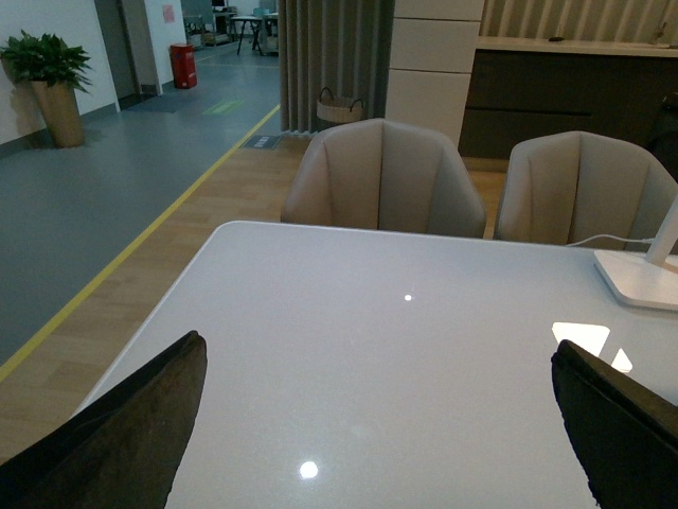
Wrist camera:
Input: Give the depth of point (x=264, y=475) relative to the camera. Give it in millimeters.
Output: 420 mm
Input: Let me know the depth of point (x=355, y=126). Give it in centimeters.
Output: 92.2 cm
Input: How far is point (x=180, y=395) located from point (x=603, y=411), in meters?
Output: 0.083 m
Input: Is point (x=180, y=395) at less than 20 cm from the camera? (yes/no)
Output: yes
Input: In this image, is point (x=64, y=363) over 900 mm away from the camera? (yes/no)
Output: yes
